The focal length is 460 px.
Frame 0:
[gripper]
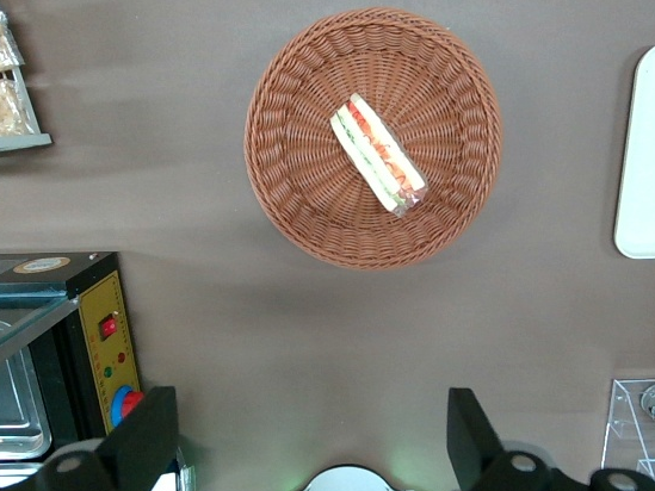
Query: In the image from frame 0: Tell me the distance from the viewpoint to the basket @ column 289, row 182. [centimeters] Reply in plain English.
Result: Looking through the camera, the basket @ column 289, row 182 is about 58.4 centimeters away.
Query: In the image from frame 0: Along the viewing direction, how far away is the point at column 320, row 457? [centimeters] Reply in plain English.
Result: The point at column 320, row 457 appears at a camera distance of 72.4 centimeters.
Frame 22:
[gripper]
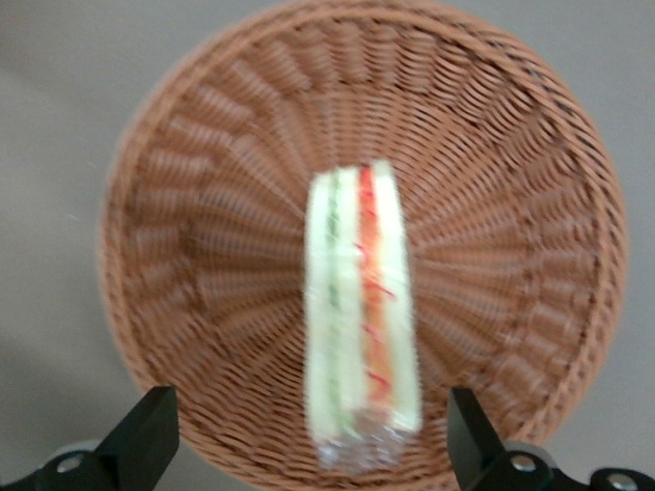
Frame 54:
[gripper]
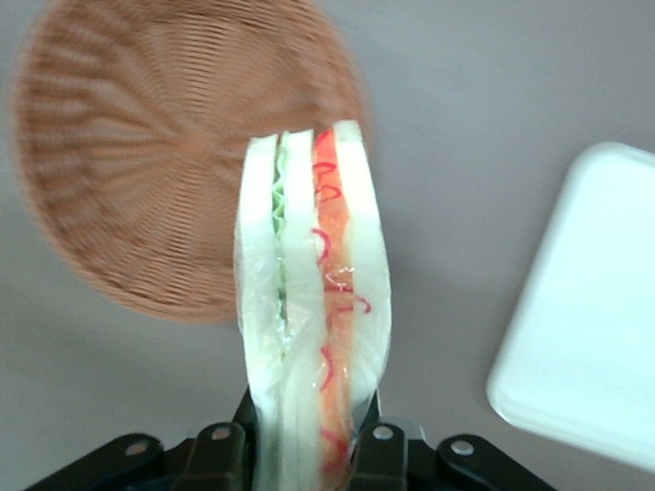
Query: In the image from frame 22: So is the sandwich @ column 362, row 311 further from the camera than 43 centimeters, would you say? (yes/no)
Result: no
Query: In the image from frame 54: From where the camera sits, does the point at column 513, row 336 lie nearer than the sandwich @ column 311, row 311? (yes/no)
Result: no
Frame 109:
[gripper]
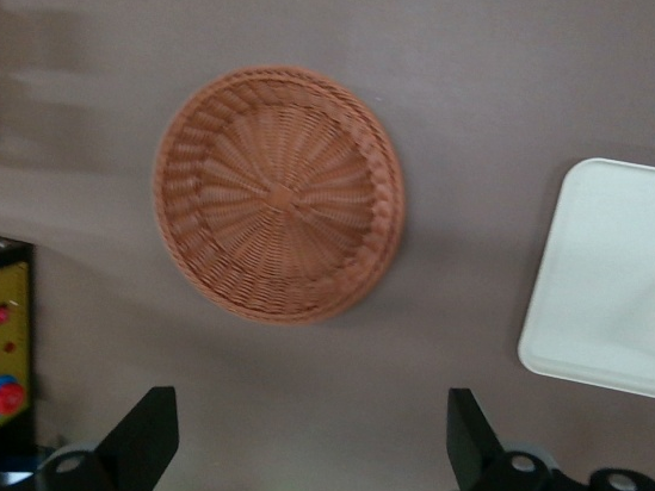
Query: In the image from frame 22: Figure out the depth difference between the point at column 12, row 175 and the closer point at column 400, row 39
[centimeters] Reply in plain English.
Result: Depth-wise, the point at column 12, row 175 exceeds the point at column 400, row 39 by 7.5 centimeters.
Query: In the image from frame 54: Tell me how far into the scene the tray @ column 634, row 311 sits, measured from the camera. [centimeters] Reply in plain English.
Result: Looking through the camera, the tray @ column 634, row 311 is about 40.1 centimeters away.
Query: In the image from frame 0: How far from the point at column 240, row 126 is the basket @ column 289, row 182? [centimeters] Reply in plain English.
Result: The vector from the basket @ column 289, row 182 to the point at column 240, row 126 has a length of 9.3 centimeters.
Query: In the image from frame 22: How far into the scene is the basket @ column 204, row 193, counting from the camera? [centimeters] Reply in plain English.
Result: The z-distance from the camera to the basket @ column 204, row 193 is 30.1 centimeters.
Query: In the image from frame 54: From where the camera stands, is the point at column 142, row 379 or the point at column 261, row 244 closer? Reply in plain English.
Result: Looking at the point at column 142, row 379 and the point at column 261, row 244, what sits nearer the lens is the point at column 261, row 244.
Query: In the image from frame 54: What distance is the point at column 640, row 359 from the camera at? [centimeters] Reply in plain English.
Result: The point at column 640, row 359 appears at a camera distance of 40.8 centimeters.
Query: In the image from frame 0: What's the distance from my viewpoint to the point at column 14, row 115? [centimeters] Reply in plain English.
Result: The point at column 14, row 115 sits 56.6 centimeters from the camera.
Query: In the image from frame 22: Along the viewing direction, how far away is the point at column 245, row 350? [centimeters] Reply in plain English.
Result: The z-distance from the camera to the point at column 245, row 350 is 31.5 centimeters.
